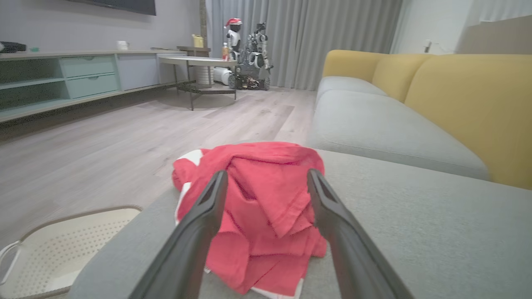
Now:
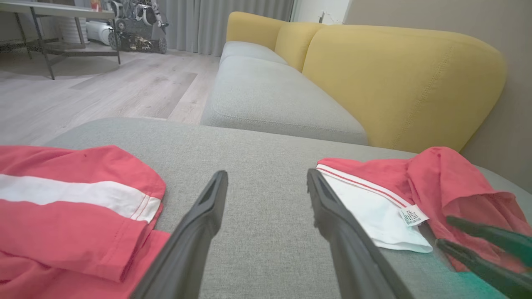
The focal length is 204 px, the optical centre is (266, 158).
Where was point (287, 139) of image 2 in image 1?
[397, 165]
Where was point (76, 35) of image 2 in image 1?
[206, 78]
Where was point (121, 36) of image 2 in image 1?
[237, 78]
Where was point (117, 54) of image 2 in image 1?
[234, 91]
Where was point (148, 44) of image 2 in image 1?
[256, 83]
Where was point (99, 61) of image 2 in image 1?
[221, 97]
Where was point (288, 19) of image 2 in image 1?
[387, 51]
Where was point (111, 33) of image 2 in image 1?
[230, 76]
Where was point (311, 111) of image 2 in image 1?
[420, 143]
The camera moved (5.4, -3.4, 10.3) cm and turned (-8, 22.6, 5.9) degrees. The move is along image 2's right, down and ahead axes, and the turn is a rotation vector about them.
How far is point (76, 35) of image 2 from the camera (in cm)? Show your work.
Match in image 1: (206, 78)
Lens distortion: too large to triangulate
Estimated depth ≈ 226.2 cm
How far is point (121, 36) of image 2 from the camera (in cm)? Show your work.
Match in image 1: (237, 78)
Lens distortion: too large to triangulate
Estimated depth ≈ 241.9 cm
